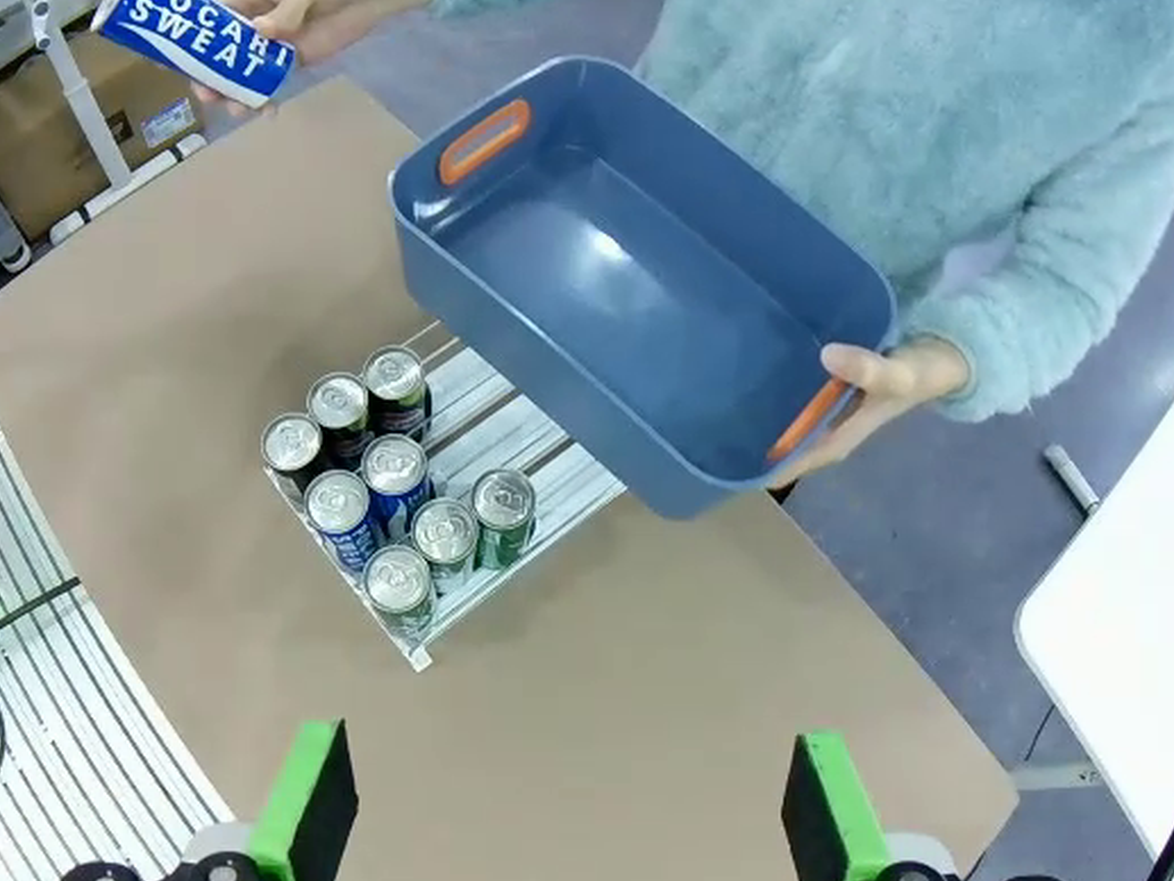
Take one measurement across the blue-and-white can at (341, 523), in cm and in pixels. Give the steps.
True size: about 4.3 cm
Opposite edges: (323, 535), (369, 505)
Size in the image = sqrt((369 - 323)^2 + (535 - 505)^2) = 55 px
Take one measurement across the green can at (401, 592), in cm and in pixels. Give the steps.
True size: about 4.8 cm
Opposite edges: (371, 603), (432, 583)
Size in the image = sqrt((432 - 371)^2 + (603 - 583)^2) = 64 px
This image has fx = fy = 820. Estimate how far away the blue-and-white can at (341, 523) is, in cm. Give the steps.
Depth = focal length * true size / size in the image = 820 * 4.3 / 55 = 64.1 cm
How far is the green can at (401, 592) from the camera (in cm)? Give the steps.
Depth = focal length * true size / size in the image = 820 * 4.8 / 64 = 61.5 cm
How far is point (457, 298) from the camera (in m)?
0.529
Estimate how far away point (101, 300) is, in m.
0.814
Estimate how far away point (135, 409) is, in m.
0.779
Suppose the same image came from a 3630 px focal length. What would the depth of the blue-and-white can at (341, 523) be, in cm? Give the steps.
Depth = focal length * true size / size in the image = 3630 * 4.3 / 55 = 283.8 cm
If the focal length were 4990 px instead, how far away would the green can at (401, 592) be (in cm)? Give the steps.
Depth = focal length * true size / size in the image = 4990 * 4.8 / 64 = 374.2 cm
